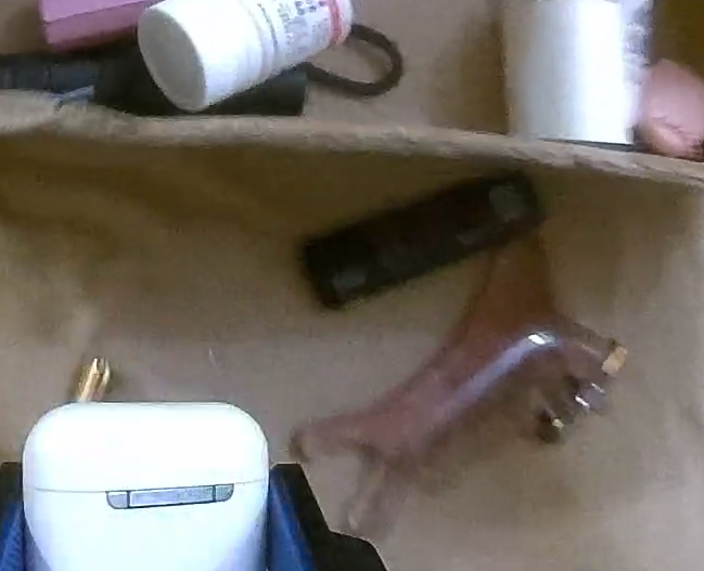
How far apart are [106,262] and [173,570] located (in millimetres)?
87

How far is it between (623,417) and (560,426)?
0.030 meters

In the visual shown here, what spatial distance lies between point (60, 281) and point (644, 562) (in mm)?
217

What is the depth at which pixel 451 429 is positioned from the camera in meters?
0.189

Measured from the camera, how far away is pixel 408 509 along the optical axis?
18.1cm

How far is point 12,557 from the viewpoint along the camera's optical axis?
8.6 centimetres

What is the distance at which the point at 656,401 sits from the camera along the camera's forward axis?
22.2cm

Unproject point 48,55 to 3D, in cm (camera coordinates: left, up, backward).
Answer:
(7.4, 6.0, -14.9)

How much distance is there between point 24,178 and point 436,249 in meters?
0.111

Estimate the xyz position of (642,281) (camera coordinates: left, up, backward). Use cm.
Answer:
(-10.6, 0.2, -22.5)

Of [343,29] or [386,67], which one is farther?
[386,67]

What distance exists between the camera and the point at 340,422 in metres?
0.177

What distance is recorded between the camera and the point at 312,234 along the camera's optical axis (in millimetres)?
180

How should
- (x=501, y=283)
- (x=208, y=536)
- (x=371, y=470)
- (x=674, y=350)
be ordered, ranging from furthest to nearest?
1. (x=674, y=350)
2. (x=501, y=283)
3. (x=371, y=470)
4. (x=208, y=536)

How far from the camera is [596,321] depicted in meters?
0.214

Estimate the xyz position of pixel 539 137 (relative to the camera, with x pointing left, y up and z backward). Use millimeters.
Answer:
(-60, 45, -199)

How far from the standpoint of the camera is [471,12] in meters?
0.205

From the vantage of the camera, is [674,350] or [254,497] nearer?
[254,497]

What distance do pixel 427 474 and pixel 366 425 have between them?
2.4cm

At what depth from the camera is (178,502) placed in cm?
10.0

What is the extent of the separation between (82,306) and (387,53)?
11.6 cm

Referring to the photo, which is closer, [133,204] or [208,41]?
[208,41]

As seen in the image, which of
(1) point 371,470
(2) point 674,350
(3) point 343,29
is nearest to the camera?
(3) point 343,29
